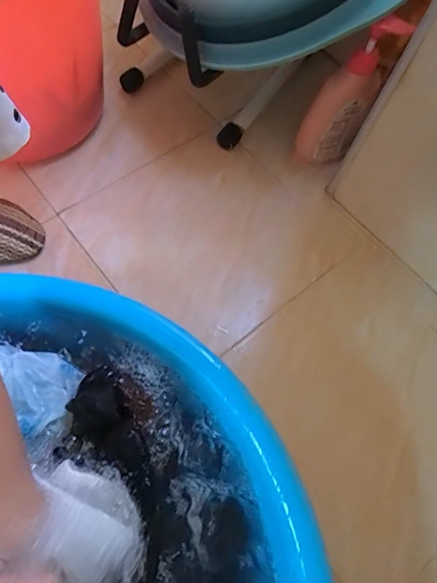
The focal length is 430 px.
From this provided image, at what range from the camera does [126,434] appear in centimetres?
34.6

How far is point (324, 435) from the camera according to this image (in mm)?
529

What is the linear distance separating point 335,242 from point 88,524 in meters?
0.444

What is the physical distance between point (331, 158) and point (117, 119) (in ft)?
1.151

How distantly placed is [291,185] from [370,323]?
0.761 feet

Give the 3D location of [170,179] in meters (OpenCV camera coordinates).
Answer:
(-0.074, -0.172, 0.637)

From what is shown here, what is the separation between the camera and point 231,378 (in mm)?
358

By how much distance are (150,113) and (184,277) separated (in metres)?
0.301

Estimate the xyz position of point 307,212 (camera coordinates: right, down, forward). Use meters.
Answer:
(0.128, -0.115, 0.614)

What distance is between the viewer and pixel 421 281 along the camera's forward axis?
60.0cm

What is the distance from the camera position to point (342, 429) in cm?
53.0

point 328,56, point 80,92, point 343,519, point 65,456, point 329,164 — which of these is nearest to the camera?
point 65,456

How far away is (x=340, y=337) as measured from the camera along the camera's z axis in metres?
0.566

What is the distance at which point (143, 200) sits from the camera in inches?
24.61

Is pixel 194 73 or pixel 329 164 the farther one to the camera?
pixel 329 164

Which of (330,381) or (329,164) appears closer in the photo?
(330,381)

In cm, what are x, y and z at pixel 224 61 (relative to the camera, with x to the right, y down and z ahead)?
(0.7, -28.2, 50.5)

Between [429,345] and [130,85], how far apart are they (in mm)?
609

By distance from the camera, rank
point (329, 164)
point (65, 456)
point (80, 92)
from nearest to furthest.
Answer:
point (65, 456)
point (80, 92)
point (329, 164)

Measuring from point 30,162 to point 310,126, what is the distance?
0.420 meters

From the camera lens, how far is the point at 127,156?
65.6 cm

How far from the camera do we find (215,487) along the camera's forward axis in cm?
34.6

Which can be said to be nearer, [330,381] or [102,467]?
[102,467]
